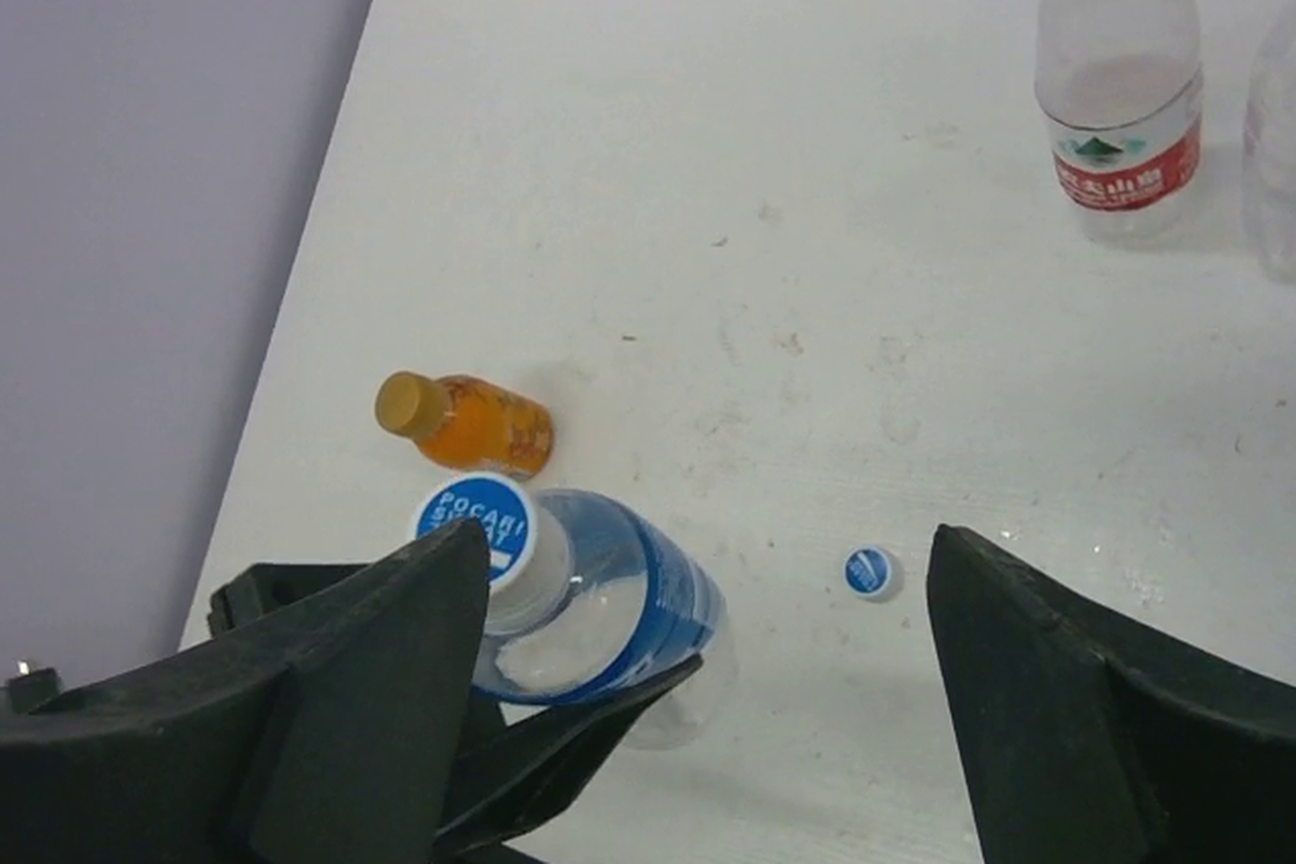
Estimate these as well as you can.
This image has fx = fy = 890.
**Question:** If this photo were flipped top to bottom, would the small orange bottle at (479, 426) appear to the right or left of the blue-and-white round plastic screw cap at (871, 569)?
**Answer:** left

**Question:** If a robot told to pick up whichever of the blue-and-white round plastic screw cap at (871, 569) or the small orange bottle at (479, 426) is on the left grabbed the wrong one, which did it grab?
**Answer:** the blue-and-white round plastic screw cap

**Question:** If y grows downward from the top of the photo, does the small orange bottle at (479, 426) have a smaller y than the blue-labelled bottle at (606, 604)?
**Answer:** yes

